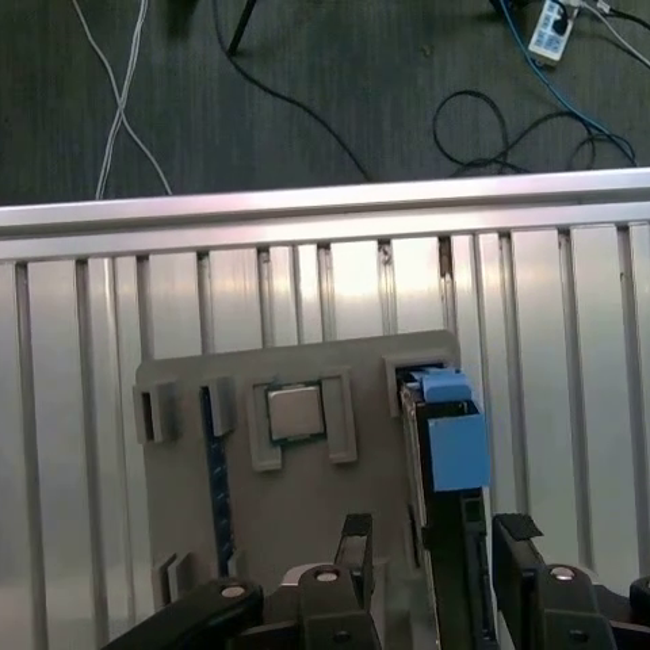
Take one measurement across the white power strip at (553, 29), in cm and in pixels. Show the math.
Physical span: about 7.6 cm
Opposite edges: (537, 24), (569, 35)
Apparent span = sqrt((569 - 537)^2 + (35 - 24)^2) = 34 px
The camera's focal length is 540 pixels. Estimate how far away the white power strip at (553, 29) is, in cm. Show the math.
Distance = focal length * physical span / apparent span = 540 * 7.6 / 34 = 120.7 cm
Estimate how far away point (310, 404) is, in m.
0.335
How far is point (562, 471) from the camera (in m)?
0.355
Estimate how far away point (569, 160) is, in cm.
121.9
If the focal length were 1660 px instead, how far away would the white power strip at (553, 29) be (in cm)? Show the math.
Distance = focal length * physical span / apparent span = 1660 * 7.6 / 34 = 371.1 cm
